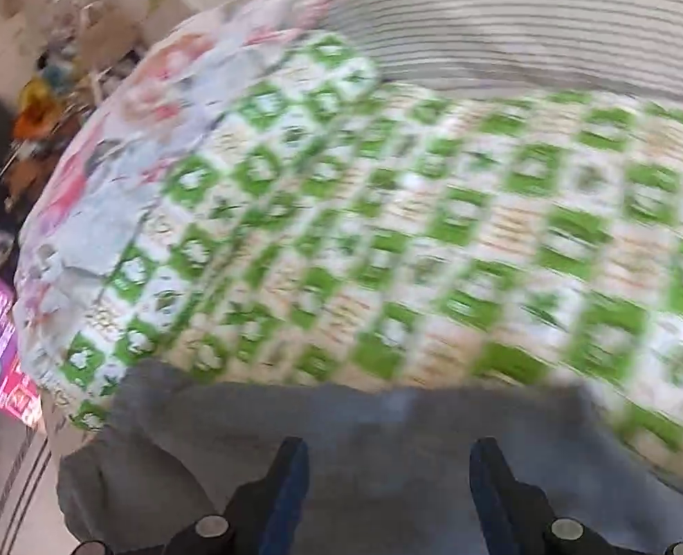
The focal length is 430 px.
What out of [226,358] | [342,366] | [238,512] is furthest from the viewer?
[226,358]

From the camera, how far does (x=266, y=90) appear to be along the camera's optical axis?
0.379 metres

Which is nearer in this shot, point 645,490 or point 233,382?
point 645,490

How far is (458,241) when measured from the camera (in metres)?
0.256

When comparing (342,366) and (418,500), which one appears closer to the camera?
(418,500)

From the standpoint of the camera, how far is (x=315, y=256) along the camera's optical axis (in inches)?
12.75

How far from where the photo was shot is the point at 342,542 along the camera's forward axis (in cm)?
16.8

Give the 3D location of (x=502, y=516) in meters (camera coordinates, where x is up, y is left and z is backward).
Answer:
(-0.052, -0.034, -0.077)

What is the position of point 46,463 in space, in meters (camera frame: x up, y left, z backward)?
(-0.767, 1.377, -1.462)

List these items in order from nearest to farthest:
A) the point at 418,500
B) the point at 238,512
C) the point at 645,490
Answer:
the point at 238,512 → the point at 645,490 → the point at 418,500

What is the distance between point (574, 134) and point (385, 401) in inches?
8.37

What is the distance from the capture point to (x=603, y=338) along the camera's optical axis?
0.177 m

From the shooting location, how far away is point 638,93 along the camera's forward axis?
10.88 inches

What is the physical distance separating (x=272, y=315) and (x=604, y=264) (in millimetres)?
228

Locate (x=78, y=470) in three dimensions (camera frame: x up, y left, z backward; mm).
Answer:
(-136, 207, -256)

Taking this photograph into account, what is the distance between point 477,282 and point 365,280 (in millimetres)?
78

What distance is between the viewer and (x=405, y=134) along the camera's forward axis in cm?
33.9

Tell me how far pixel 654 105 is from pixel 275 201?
32.9 cm

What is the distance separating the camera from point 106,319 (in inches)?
13.60

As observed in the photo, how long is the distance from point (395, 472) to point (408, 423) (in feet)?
0.093

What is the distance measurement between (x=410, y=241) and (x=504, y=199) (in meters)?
0.068

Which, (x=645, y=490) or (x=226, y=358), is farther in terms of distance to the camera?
(x=226, y=358)

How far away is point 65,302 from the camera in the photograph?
32.6cm
